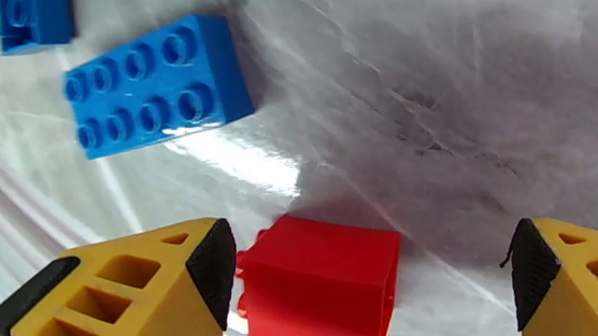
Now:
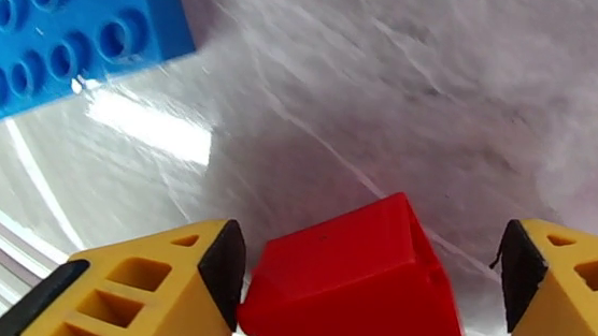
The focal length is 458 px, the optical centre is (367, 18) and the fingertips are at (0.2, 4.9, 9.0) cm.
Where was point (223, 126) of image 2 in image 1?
[275, 168]
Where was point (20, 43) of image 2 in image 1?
[113, 102]
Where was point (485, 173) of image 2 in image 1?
[481, 213]
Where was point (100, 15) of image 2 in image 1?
[177, 86]
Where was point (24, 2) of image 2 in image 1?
[115, 71]
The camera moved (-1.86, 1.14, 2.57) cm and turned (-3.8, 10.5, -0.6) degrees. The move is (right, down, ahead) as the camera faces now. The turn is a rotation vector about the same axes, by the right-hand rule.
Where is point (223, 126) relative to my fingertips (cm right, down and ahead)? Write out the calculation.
Same point in image 1: (275, 168)
Lens distortion: small
Corrected for the turn = (275, 168) rotated by (3.8, -10.5, 0.6) degrees = (185, 141)
Disparity in x = 185 - 223 = -38 px
Pixels from centre = 185 - 367 = -182 px
Depth = (focal length · move right - pixels from centre · move ahead) / disparity = (458 · (-1.86) - (-182) · 2.57) / (-38) = (-851.88 - (-467.74)) / (-38) = -384.14 / (-38) = 10.1 cm
Right of the camera ≈ -3.4 cm
Down from the camera ≈ 2.5 cm
From the fingertips = (right, down, depth) - fingertips = (-3.4, 2.5, 10.1) - (0.2, 4.9, 9.0) = (-3.6, -2.4, 1.1) cm
Between the fingers? no
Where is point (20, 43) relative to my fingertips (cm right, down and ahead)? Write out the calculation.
Same point in image 1: (113, 102)
Lens distortion: too large to triangulate
Depth ≈ 8.3 cm
Right of the camera ≈ -8.3 cm
Down from the camera ≈ 0.6 cm
From the fingertips = (right, down, depth) - fingertips = (-8.3, 0.6, 8.3) - (0.2, 4.9, 9.0) = (-8.5, -4.3, -0.7) cm
Between the fingers? no
